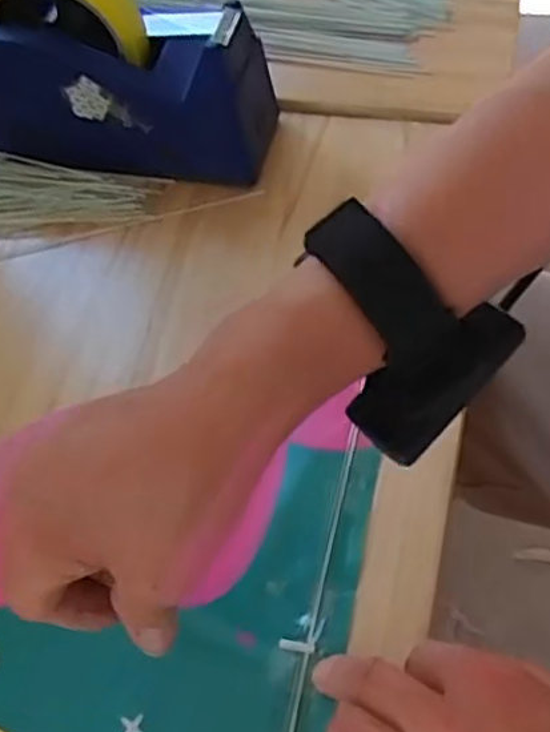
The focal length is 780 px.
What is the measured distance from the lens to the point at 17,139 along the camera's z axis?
1.764 feet

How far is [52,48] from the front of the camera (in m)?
0.473

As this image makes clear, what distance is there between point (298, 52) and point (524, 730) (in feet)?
1.546

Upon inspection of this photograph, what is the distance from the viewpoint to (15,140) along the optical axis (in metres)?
0.539

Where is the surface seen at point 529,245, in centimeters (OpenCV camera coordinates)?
(8.2, -3.9, 25.0)

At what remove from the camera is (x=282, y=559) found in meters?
0.387

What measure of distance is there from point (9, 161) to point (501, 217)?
40.1 cm

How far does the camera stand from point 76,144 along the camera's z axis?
528 mm

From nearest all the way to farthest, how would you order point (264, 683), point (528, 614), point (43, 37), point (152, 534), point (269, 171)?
point (152, 534)
point (264, 683)
point (43, 37)
point (269, 171)
point (528, 614)

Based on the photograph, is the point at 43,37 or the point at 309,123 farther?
the point at 309,123

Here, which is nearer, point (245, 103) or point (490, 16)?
point (245, 103)

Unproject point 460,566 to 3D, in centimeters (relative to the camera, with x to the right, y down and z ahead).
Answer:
(21.1, 22.9, 87.2)

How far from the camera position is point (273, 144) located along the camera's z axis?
537mm

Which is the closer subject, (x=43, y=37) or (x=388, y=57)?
(x=43, y=37)

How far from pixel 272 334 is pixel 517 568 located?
0.723 m

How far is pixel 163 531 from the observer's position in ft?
0.824

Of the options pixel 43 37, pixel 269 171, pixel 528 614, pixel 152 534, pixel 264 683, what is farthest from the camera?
pixel 528 614

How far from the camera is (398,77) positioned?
1.790 ft

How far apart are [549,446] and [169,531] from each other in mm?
249

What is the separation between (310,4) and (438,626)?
0.647m

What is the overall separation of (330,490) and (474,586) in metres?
0.550

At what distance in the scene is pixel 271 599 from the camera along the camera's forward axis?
14.99 inches

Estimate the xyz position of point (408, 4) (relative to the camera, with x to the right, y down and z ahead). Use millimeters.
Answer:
(97, -262, 574)
